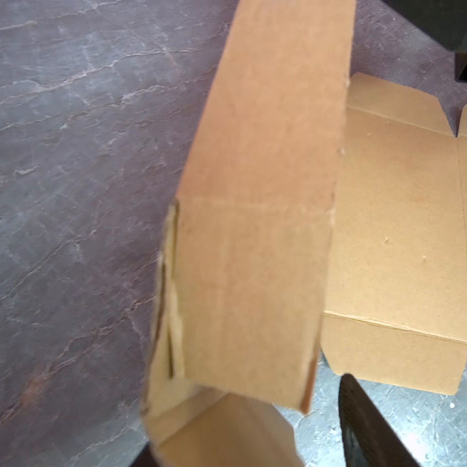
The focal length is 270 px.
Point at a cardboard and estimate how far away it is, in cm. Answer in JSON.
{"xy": [420, 291], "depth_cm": 21.1}
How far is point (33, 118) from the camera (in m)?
0.214
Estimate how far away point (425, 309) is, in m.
0.208
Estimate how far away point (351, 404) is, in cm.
8.0
